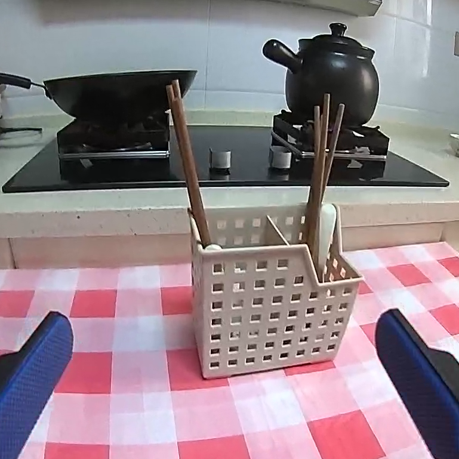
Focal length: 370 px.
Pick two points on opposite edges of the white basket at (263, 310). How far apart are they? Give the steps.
Physical span ≈ 15.8 cm
Edges: (271, 208), (282, 367)
Span in pixels = √((282 - 271)² + (367 - 208)²) = 159 px
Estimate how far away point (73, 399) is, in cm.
28.8
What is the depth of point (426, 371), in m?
0.08
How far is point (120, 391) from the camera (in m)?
0.31
